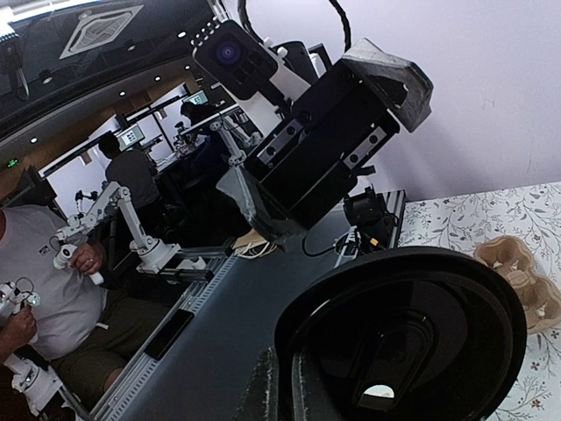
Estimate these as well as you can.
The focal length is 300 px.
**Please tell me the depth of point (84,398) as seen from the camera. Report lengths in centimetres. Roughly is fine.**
61

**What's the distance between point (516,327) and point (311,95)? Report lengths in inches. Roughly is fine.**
7

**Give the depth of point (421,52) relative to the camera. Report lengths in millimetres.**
574

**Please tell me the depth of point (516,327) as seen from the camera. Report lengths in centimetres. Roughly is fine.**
7

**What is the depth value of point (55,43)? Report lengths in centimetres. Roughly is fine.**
243

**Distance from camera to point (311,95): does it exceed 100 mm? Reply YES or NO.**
YES

